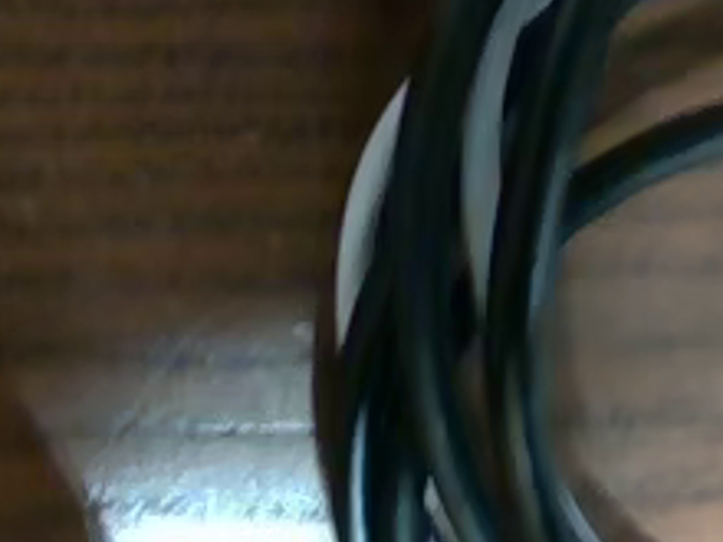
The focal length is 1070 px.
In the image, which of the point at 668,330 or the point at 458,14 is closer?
the point at 458,14

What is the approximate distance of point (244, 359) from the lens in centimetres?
9.6

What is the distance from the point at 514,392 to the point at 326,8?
0.036 meters

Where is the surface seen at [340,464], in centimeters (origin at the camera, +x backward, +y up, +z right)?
(-10.1, -1.9, -0.2)

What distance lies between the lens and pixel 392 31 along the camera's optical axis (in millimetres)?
90

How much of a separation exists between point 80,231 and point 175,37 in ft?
0.058

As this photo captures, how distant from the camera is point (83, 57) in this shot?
0.279 feet

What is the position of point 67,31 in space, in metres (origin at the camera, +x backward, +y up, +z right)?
(-0.084, 0.018, -0.023)

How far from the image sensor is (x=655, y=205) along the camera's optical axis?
0.101m

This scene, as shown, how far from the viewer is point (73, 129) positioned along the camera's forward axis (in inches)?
3.40

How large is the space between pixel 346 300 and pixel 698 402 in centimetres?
4.0

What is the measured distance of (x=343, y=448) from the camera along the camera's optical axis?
10.0 centimetres

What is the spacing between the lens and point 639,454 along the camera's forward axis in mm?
109

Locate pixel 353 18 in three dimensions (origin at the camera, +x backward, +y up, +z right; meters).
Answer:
(-0.089, 0.021, -0.001)

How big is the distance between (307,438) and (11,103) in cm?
4.0

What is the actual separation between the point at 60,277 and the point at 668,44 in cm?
5.7

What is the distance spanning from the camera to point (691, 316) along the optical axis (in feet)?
0.347

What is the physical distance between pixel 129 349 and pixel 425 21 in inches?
1.48

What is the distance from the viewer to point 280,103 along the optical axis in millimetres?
90
